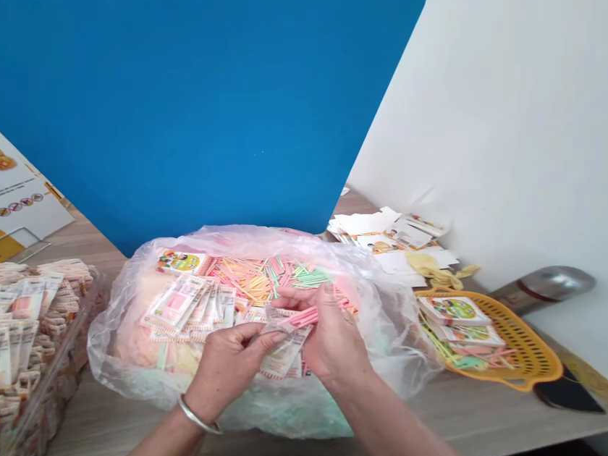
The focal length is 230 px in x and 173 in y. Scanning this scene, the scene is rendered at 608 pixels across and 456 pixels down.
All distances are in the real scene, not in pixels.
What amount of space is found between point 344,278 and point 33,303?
0.55 m

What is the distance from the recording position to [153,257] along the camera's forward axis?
36.8 centimetres

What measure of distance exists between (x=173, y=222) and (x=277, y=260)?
0.915 ft

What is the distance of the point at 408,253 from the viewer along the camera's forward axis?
0.72 meters

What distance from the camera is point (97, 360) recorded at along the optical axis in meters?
0.23

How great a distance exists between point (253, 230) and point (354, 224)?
1.425ft

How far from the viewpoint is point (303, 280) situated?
0.45m

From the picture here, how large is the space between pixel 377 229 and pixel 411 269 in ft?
0.59

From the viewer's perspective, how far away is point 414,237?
0.68 meters

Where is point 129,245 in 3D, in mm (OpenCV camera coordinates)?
(-436, 57, 495)

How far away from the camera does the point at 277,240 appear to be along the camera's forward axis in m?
0.42

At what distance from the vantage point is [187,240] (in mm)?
399

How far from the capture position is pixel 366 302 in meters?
0.44

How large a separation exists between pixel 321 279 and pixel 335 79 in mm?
451

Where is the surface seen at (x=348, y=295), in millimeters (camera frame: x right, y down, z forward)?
(78, 167, 452)

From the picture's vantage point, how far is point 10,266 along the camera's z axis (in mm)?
322

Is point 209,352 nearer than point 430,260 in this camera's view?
Yes

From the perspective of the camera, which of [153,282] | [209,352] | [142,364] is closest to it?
[209,352]

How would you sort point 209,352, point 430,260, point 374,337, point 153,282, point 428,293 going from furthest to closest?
point 430,260 > point 428,293 > point 374,337 > point 153,282 > point 209,352

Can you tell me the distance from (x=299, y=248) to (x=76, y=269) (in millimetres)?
438

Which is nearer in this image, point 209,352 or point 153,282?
point 209,352

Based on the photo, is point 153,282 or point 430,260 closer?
point 153,282

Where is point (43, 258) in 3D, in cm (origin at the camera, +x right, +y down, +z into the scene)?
(-78.7, 11.9, 52.8)
